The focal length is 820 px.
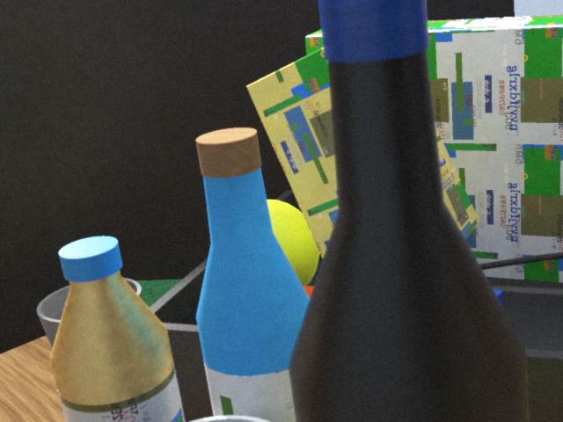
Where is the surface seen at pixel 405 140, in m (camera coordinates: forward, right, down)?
(0.230, 0.035, -0.020)

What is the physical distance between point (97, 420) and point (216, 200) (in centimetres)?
12.9

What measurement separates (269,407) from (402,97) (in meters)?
0.232

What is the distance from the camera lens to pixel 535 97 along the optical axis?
0.610 metres

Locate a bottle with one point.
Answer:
(245, 286)

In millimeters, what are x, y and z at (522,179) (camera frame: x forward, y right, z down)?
(636, 186, -24)

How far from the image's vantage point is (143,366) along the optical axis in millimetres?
417

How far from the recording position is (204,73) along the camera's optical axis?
100.0 cm

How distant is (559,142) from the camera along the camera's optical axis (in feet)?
2.017

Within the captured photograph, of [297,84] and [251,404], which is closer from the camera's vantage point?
[251,404]

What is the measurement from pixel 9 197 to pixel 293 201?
30.3cm

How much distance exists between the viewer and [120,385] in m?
0.412

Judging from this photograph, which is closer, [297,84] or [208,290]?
[208,290]

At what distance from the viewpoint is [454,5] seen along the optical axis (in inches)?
49.87

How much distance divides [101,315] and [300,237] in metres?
0.230

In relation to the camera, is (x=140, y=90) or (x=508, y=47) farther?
(x=140, y=90)

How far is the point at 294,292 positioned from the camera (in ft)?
1.359

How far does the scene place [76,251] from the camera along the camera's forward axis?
41.6cm
